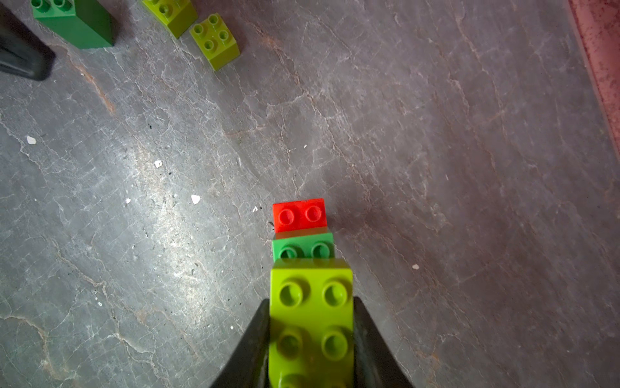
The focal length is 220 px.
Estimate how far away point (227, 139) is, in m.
0.222
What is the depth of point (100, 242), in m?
0.210
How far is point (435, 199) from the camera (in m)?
0.242
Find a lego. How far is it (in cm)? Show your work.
Location: (214, 38)
Opposite edges: (201, 50), (230, 31)
Size in pixels = sqrt((230 - 201)**2 + (50 - 31)**2) = 35 px
True size ~ 3.1 cm
Distance from the camera = focal length * true size / size in pixels = 220 * 3.1 / 35 = 19.5 cm
